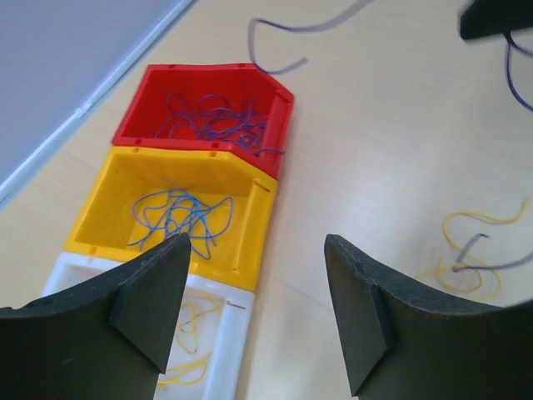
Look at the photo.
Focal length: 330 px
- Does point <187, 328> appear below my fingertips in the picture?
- yes
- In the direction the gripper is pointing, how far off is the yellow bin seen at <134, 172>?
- 18.1 centimetres
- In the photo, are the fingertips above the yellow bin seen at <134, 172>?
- no
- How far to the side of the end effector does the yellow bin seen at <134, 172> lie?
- 14.7 centimetres to the left
